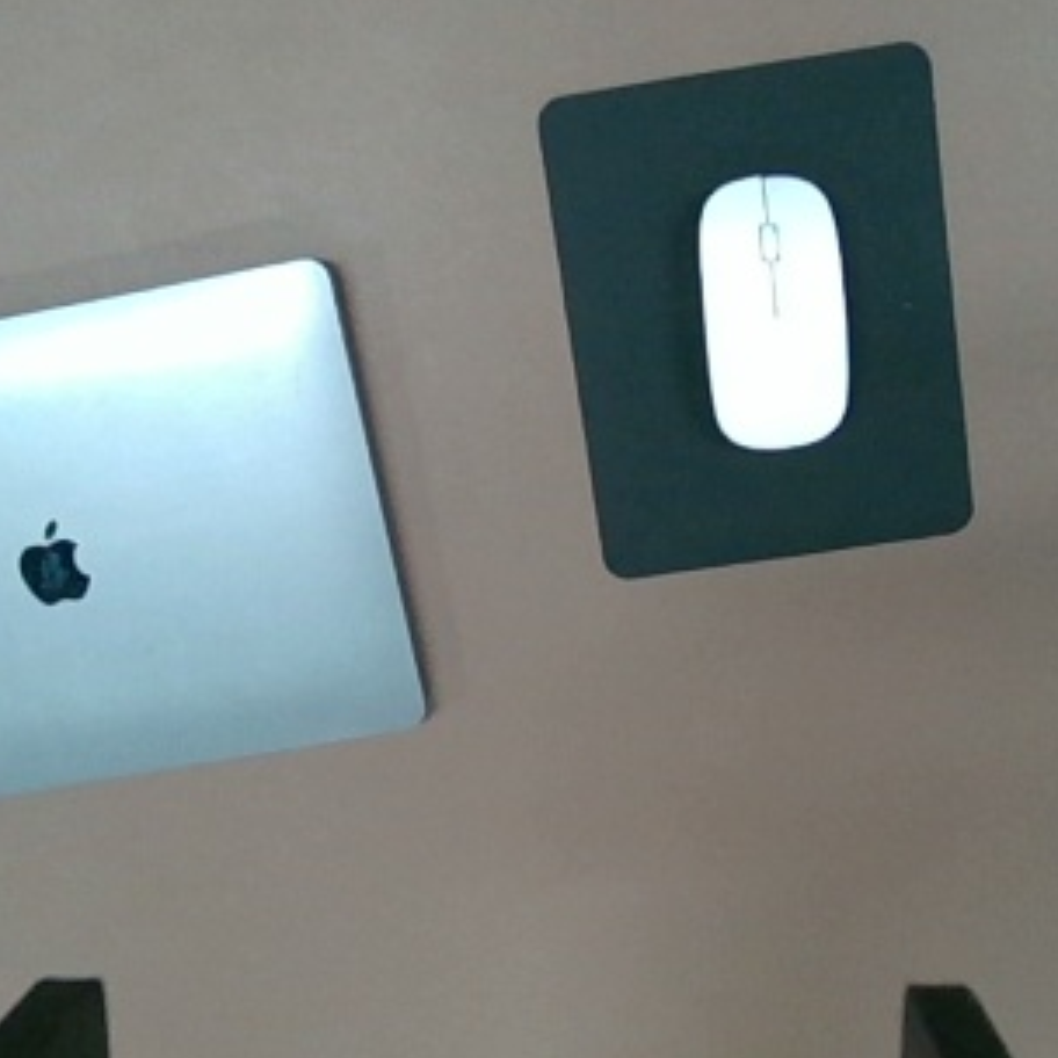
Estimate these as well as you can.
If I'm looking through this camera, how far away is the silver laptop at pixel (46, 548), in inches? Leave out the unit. 23.6
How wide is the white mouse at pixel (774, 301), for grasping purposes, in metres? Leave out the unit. 0.058
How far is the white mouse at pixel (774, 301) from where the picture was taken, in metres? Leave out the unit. 0.553
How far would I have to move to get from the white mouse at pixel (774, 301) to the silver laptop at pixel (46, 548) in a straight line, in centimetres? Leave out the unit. 33.6
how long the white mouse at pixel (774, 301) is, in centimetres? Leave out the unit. 11.2
